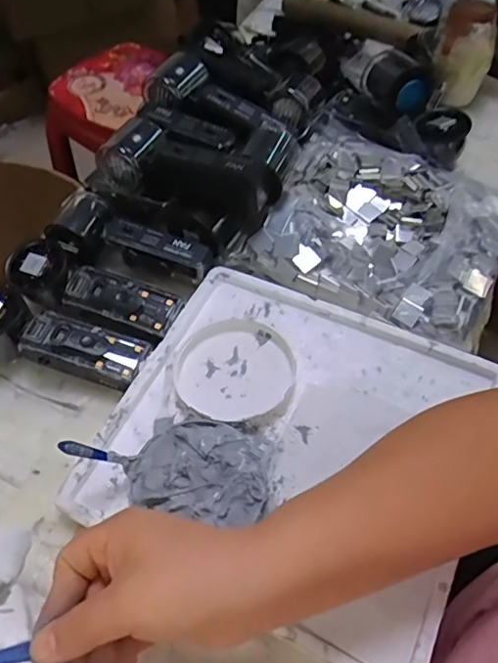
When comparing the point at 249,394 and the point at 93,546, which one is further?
the point at 249,394

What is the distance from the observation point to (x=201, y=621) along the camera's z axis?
0.253 meters

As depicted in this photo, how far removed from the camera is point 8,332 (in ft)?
1.548

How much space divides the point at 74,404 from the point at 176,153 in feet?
0.793

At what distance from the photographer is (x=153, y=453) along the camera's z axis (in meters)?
0.412

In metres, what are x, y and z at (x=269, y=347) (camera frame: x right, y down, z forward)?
(0.018, 0.014, 0.468)

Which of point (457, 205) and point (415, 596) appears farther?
point (457, 205)

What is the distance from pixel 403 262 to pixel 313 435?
0.190m

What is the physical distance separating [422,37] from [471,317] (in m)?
0.337

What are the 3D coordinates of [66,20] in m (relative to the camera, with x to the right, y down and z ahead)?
(-0.496, -0.846, 1.465)

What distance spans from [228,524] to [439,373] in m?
0.208

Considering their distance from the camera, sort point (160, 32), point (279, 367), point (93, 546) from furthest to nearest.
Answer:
point (160, 32)
point (279, 367)
point (93, 546)

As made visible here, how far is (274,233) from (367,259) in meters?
0.092

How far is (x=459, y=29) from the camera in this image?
21.56 inches

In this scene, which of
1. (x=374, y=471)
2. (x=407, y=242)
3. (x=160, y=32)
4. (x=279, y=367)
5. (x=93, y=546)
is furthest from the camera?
(x=160, y=32)

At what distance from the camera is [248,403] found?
44.0 centimetres

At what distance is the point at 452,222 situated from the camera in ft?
1.646

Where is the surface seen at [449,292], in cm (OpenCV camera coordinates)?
(17.5, -3.4, 47.7)

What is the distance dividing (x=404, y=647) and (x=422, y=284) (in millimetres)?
280

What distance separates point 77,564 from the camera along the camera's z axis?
0.938ft

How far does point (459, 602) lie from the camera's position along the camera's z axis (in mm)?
443

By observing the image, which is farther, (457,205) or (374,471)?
(457,205)

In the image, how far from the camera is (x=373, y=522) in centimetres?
29.1
